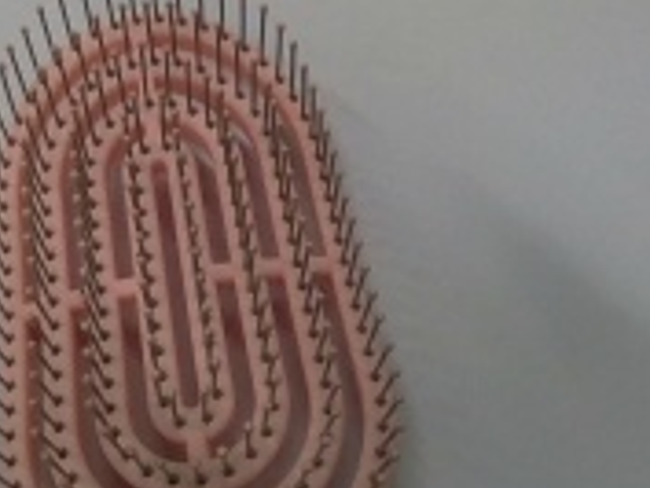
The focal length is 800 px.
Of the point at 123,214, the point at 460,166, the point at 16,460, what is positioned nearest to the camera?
the point at 16,460

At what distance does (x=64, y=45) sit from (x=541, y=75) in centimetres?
11.3

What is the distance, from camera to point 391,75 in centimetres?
18.8

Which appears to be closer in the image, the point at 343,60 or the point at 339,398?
the point at 339,398

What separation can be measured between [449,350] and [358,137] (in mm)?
51

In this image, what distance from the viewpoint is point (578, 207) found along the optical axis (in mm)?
176

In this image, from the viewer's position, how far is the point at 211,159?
16.4cm

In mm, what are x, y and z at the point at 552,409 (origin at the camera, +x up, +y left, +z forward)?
(-30, -41, 157)

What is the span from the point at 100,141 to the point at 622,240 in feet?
0.358

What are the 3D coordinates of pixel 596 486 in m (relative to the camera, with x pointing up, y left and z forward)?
(-0.043, -0.047, 0.152)

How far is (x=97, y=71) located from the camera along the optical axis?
0.169m

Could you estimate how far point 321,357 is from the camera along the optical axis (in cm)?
14.5

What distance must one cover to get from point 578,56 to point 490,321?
7.2 centimetres

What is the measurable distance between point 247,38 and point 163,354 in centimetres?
8.5

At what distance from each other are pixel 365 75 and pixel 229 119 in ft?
0.121

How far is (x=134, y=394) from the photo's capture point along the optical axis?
0.457 ft

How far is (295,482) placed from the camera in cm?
13.1

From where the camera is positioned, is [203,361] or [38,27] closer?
[203,361]

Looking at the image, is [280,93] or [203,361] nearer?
[203,361]

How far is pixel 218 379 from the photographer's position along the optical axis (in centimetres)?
13.9

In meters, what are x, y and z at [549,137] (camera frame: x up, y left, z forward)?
(0.024, -0.048, 0.184)

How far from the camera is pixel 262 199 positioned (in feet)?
0.536

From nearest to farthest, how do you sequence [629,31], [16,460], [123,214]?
[16,460] → [123,214] → [629,31]
